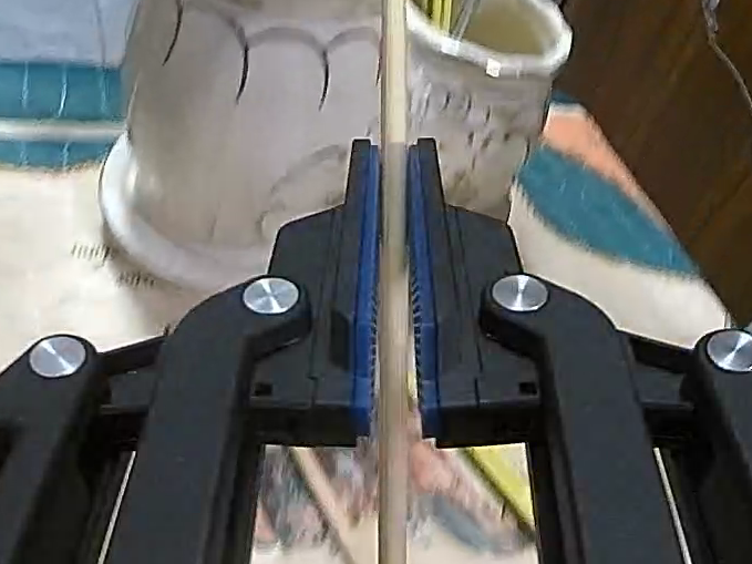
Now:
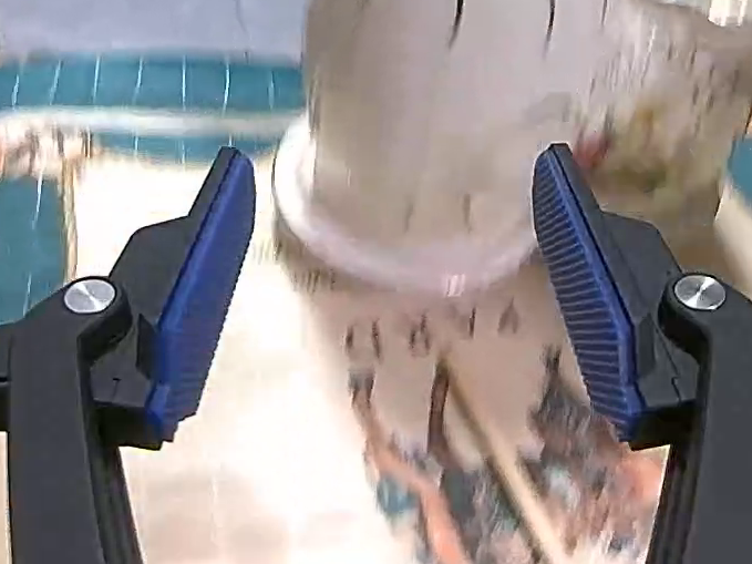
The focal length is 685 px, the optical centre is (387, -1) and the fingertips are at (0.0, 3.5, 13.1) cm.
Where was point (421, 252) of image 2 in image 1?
[225, 259]
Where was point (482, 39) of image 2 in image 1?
[265, 94]
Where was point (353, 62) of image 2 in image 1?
[162, 99]
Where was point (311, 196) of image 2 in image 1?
[132, 206]
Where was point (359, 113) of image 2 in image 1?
[168, 143]
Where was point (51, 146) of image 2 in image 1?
out of view
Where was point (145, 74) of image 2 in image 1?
out of view
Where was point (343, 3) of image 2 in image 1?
[154, 45]
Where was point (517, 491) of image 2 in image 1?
[309, 469]
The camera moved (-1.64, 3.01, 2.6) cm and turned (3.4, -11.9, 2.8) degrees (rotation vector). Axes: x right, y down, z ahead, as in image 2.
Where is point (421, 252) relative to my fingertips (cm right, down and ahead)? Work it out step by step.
In image 1: (225, 259)
Lens distortion: too large to triangulate
Depth ≈ 21.0 cm
Right of the camera ≈ 1.1 cm
Down from the camera ≈ 8.1 cm
From the fingertips = (right, down, depth) − fingertips = (1.1, 8.1, 21.0) − (0.0, 3.5, 13.1) = (1.1, 4.6, 7.9) cm
Is that point where the fingertips would close? no
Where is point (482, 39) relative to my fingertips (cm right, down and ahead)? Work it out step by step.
In image 1: (265, 94)
Lens distortion: small
With the camera's turn undone = (265, 94) rotated by (-3.4, 11.9, -2.8) degrees = (414, 137)
Disparity in y = 137 − 39 = 98 px
Pixels from centre = 137 − (-1) = 138 px
Depth = (focal length × move down − pixels from centre × move ahead) / disparity = (685 × 3.01 − 138 × 2.6) / 98 = (2061.85 − 358.8) / 98 = 1703.05 / 98 = 17.4 cm
Right of the camera = (x − centre x) × depth / focal length = (482 − 387) × 17.4 / 685 = 2.4 cm
Down from the camera = (y − centre y) × depth / focal length = (39 − (-1)) × 17.4 / 685 = 1.0 cm
From the fingertips = (right, down, depth) − fingertips = (2.4, 1.0, 17.4) − (0.0, 3.5, 13.1) = (2.4, -2.5, 4.3) cm
Is that point where the fingertips would close? no
